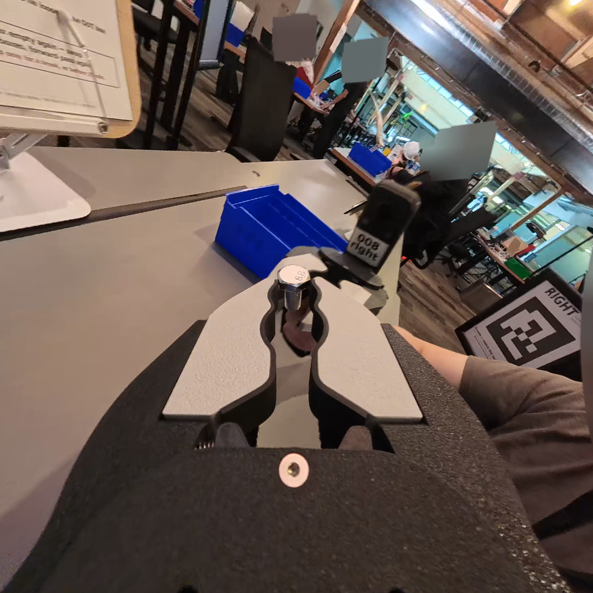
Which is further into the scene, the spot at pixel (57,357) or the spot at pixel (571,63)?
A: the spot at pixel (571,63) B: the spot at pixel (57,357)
A
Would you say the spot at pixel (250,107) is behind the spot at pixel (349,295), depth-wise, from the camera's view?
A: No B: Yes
B
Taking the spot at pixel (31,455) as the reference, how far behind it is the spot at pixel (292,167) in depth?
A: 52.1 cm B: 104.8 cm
B
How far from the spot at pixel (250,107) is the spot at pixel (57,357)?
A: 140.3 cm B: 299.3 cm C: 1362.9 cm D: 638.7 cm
A
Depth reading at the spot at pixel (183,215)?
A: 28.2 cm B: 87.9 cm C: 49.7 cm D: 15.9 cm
C
